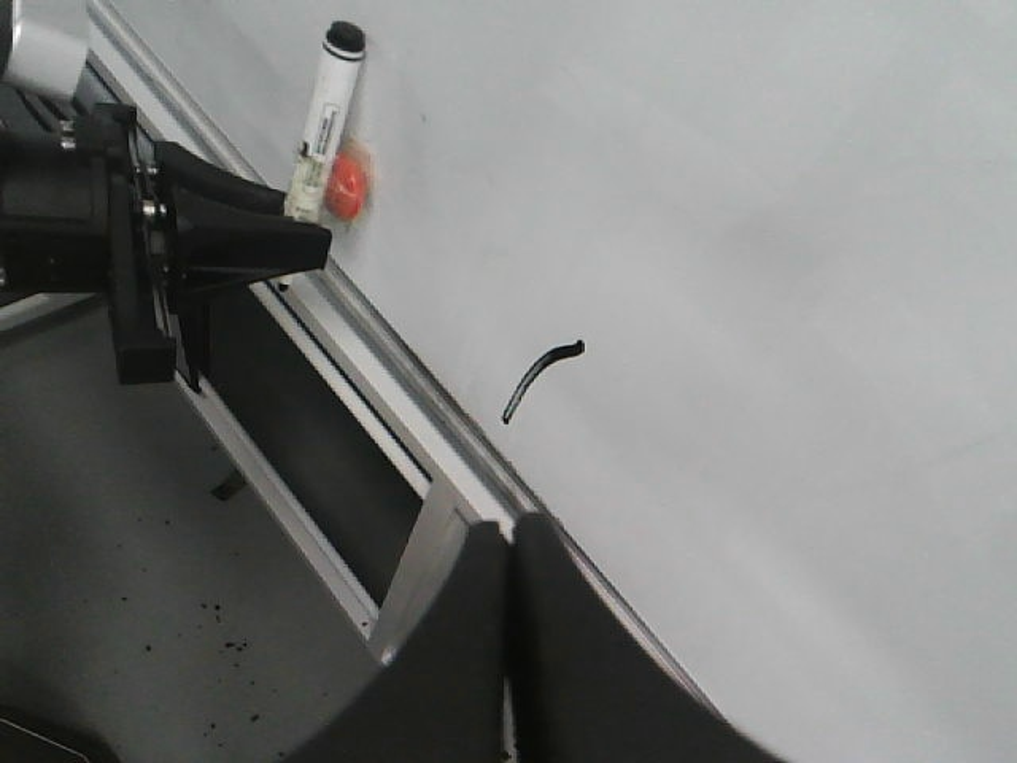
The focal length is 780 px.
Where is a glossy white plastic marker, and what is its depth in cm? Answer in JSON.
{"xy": [344, 46], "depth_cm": 29.8}
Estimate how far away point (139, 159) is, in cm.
31.9
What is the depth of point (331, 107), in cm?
31.0
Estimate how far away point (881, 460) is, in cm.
21.4
